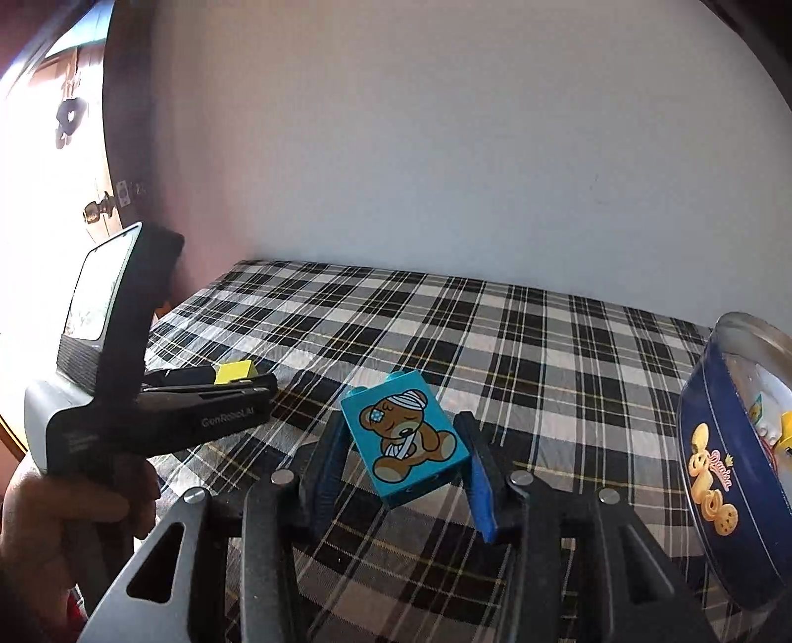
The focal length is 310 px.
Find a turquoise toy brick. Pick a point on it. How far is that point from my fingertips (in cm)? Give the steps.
Where the fingertips would meet: pixel (401, 423), depth ≈ 12.9 cm
Turquoise toy brick: pixel (403, 452), depth ≈ 8.9 cm
Forward = object depth − fingertip depth = 8.9 − 12.9 = -4.0 cm
Right of the fingertips ≈ 0.0 cm
Down from the fingertips ≈ -0.2 cm
Distance = √(forward² + right² + down²) = √((-4.0)² + 0.0² + (-0.2)²) = 4.0 cm
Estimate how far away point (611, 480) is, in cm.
13.2
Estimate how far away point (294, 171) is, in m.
0.349
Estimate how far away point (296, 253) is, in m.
0.427
